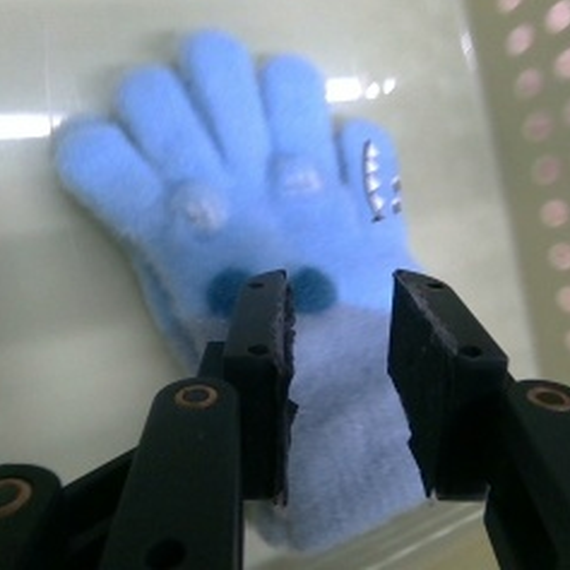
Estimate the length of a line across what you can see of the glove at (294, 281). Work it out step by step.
Actual span: about 12.6 cm
Opposite edges: (175, 71), (419, 502)
Span in the image = sqrt((419 - 175)^2 + (502 - 71)^2) = 495 px
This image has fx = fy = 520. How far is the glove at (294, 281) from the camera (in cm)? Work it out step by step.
Distance from the camera = focal length * actual span / span in the image = 520 * 12.6 / 495 = 13.2 cm
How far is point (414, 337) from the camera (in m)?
0.089
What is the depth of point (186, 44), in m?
0.135
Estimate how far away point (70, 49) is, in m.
0.137
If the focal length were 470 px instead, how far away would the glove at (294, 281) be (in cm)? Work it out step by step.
Distance from the camera = focal length * actual span / span in the image = 470 * 12.6 / 495 = 12.0 cm
